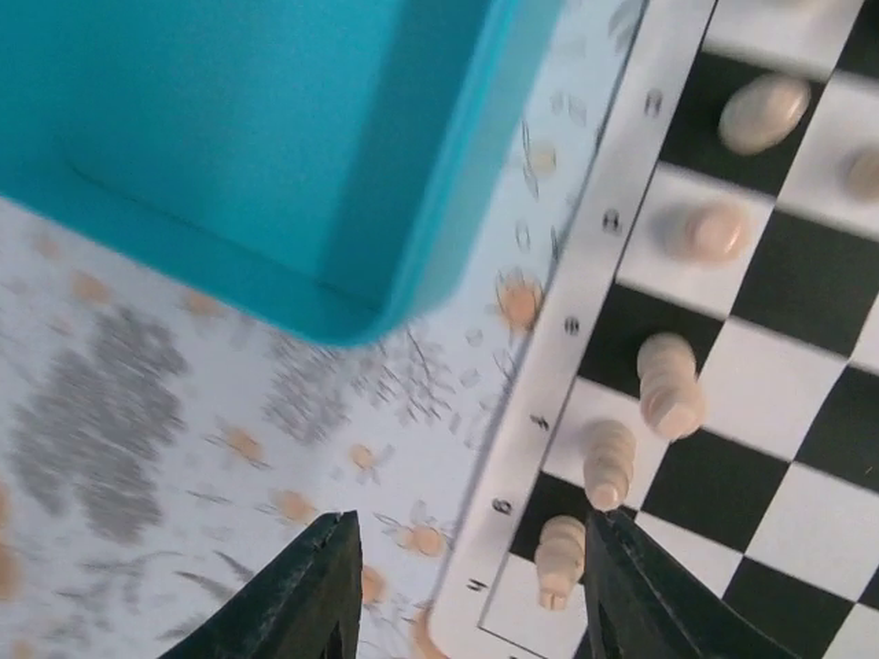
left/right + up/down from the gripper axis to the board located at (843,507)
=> 12.1 cm right, then 6.1 cm down
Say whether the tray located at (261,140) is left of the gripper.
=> yes
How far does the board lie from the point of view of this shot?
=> 19.0 cm
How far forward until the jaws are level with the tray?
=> 15.6 cm
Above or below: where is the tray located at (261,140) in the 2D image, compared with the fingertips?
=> above
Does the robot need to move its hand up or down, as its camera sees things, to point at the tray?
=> up
